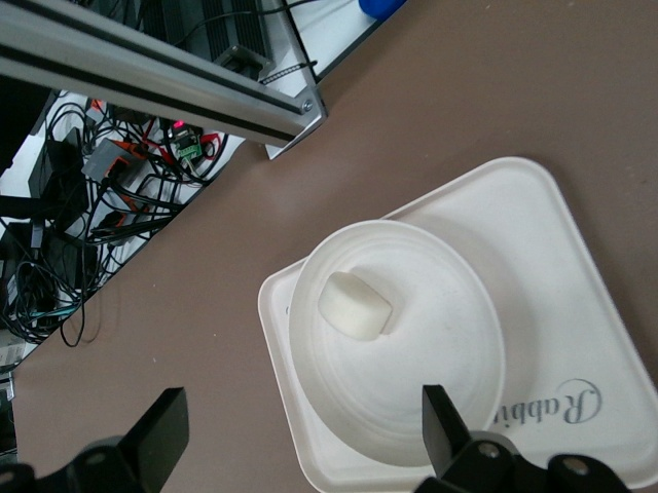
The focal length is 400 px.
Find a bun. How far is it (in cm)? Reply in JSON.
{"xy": [355, 305], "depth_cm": 32.7}
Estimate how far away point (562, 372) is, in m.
0.266
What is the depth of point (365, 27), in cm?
36.7
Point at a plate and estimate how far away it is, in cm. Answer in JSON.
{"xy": [438, 343], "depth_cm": 32.0}
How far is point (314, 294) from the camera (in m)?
0.385
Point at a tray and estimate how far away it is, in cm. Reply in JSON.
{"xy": [545, 232], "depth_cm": 27.1}
